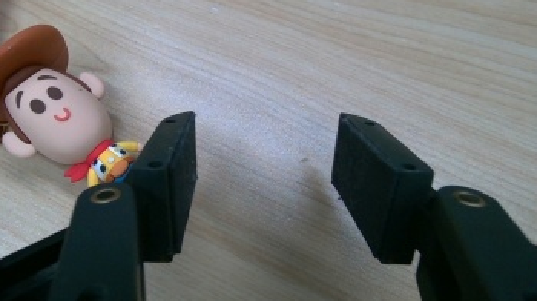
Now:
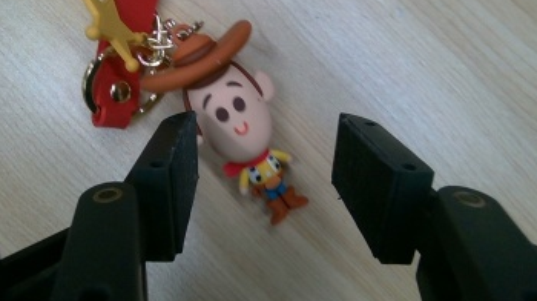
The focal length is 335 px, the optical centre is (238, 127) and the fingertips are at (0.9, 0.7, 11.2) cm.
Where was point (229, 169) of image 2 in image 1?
[75, 173]
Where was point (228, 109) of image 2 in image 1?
[43, 99]
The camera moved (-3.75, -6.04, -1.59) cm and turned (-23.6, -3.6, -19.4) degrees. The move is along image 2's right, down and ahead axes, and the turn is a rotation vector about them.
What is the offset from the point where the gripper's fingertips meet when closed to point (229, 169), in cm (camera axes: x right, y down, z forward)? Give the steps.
Same point in image 1: (75, 173)
Lens distortion: small
Without the rotation = (75, 173) rotated by (23.6, 3.6, 19.4) degrees = (109, -21)
Shift in y = -21 − 169 = -190 px
Pixels from centre = -21 − 127 = -148 px
Depth = (focal length × move down − pixels from centre × move ahead) ÷ shift = (335 × (-6.04) − (-148) × (-1.59)) ÷ (-190) = (-2023.4 − 235.32) ÷ (-190) = -2258.72 ÷ (-190) = 11.9 cm
Right of the camera = (x − centre x) × depth ÷ focal length = (229 − 238) × 11.9 ÷ 335 = -0.3 cm
Down from the camera = (y − centre y) × depth ÷ focal length = (169 − 127) × 11.9 ÷ 335 = 1.5 cm
Offset = (right, down, depth) − fingertips = (-0.3, 1.5, 11.9) − (0.9, 0.7, 11.2) = (-1.2, 0.8, 0.7) cm
Would closing now pinch that exact spot? maybe
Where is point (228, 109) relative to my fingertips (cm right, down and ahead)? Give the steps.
Same point in image 1: (43, 99)
Lens distortion: small
Without the rotation = (43, 99) rotated by (23.6, 3.6, 19.4) degrees = (87, -121)
Shift in y = -121 − 109 = -230 px
Pixels from centre = -121 − 127 = -248 px
Depth = (focal length × move down − pixels from centre × move ahead) ÷ shift = (335 × (-6.04) − (-248) × (-1.59)) ÷ (-230) = (-2023.4 − 394.32) ÷ (-230) = -2417.72 ÷ (-230) = 10.5 cm
Right of the camera = (x − centre x) × depth ÷ focal length = (228 − 238) × 10.5 ÷ 335 = -0.3 cm
Down from the camera = (y − centre y) × depth ÷ focal length = (109 − 127) × 10.5 ÷ 335 = -0.6 cm
Offset = (right, down, depth) − fingertips = (-0.3, -0.6, 10.5) − (0.9, 0.7, 11.2) = (-1.2, -1.3, -0.7) cm
Would closing now pinch that exact spot? maybe
